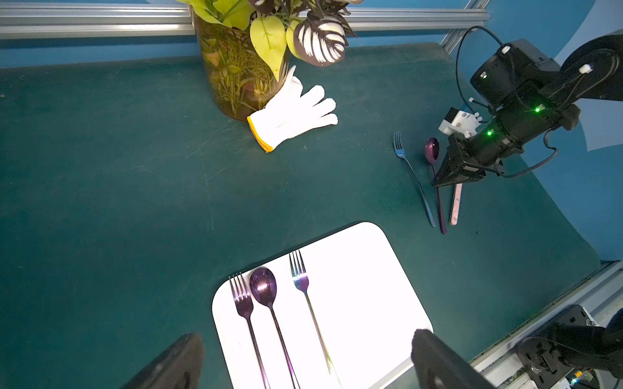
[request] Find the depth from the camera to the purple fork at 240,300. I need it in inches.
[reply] I'd estimate 12.5 inches.
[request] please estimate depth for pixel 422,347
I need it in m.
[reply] It's about 0.082 metres away.
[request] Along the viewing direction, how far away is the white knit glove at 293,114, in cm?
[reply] Its depth is about 43.1 centimetres.
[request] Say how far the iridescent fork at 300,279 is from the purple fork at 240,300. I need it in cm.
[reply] The distance is about 9.2 centimetres.
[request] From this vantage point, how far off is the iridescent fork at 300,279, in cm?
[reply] It's about 34.4 centimetres away.
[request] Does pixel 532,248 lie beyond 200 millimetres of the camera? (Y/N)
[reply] Y.
